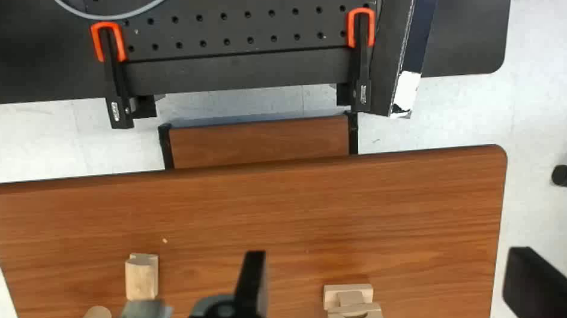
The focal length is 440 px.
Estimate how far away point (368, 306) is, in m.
0.512
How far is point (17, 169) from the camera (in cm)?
119.6
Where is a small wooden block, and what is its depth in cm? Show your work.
Location: (141, 265)
Edge pixels: (125, 276), (158, 276)
Apparent span = 158 − 125 = 33 px
Actual span ≈ 3.6 cm
Depth = focal length × actual span / apparent span = 440 × 3.6 / 33 = 48.0 cm
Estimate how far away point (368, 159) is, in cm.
51.1
